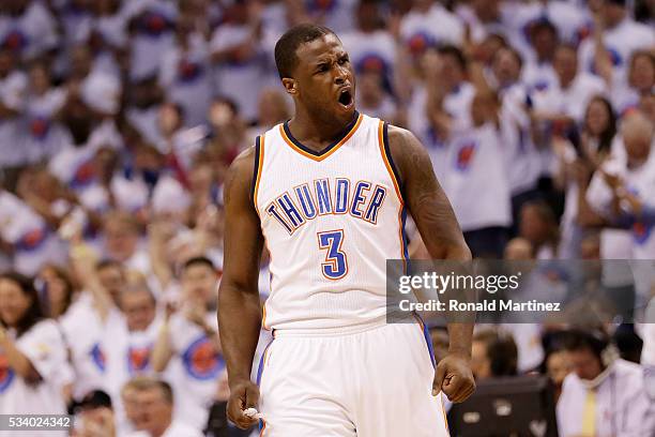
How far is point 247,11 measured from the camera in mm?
24641

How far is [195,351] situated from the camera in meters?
16.3

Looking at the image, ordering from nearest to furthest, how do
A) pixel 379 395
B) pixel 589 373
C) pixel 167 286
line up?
pixel 379 395 < pixel 589 373 < pixel 167 286

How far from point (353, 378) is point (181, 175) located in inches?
586

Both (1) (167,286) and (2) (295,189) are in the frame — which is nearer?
(2) (295,189)

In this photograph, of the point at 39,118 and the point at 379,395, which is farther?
the point at 39,118

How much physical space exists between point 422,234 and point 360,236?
0.92 feet

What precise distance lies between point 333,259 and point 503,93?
11259mm

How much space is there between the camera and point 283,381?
801 cm

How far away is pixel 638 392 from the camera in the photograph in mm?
13141

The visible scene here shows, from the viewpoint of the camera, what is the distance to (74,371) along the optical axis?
16469 mm

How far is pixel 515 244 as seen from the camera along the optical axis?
16.6 m

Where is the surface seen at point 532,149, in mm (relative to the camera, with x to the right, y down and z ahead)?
(1609, -542, 18984)

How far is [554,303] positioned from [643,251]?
10.2 feet

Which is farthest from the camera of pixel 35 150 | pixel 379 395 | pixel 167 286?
pixel 35 150

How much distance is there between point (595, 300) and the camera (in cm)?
1428

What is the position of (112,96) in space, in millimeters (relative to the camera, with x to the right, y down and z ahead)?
(-2243, -1270, 25281)

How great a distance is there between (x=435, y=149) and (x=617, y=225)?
3169 mm

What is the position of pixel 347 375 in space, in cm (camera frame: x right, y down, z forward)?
(6, 51, 787)

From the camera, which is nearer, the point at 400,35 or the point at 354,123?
the point at 354,123

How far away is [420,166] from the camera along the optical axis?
322 inches

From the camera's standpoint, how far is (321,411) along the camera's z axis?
7797 millimetres

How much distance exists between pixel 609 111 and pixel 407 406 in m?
9.94
